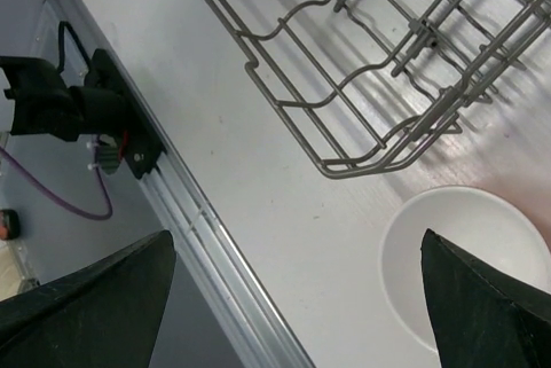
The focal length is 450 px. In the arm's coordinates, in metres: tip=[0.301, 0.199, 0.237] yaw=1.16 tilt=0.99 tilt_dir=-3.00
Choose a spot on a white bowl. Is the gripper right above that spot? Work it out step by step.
White bowl: at (487, 226)
Spot straight below the gripper: (477, 198)
Gap right in the picture ≈ -0.008 m (as if seen from straight overhead; perspective puts the point's pixel right of the landing spot)
Gap up in the picture ≈ -0.025 m
Picture right, in the arm's axes = (cos(yaw), sin(yaw)) = (cos(1.16), sin(1.16)) = (0.399, 0.917)
Picture up, in the arm's axes = (-sin(yaw), cos(yaw)) = (-0.917, 0.399)
Move = gap right × picture right + gap up × picture up = -0.008 × (0.399, 0.917) + (-0.025) × (-0.917, 0.399) = (0.020, -0.017) m
Target = tip + move = (0.301, 0.199) + (0.020, -0.017) = (0.321, 0.182) m
Distance to move = √(0.020² + (-0.017)²) = 0.026 m
Lined up (within 0.02 m)? 0.026 ≥ 0.02, so no
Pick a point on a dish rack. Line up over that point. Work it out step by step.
Dish rack: at (375, 23)
Spot straight below the gripper: (477, 198)
Gap right in the picture ≈ -0.102 m
Gap up in the picture ≈ 0.134 m
Picture right, in the arm's axes = (cos(yaw), sin(yaw)) = (cos(1.16), sin(1.16)) = (0.399, 0.917)
Picture up, in the arm's axes = (-sin(yaw), cos(yaw)) = (-0.917, 0.399)
Move = gap right × picture right + gap up × picture up = -0.102 × (0.399, 0.917) + 0.134 × (-0.917, 0.399) = (-0.164, -0.040) m
Target = tip + move = (0.301, 0.199) + (-0.164, -0.040) = (0.137, 0.159) m
Distance to move = √((-0.164)² + (-0.040)²) = 0.169 m
Already lined up (within 0.02 m)? 0.169 ≥ 0.02, so no
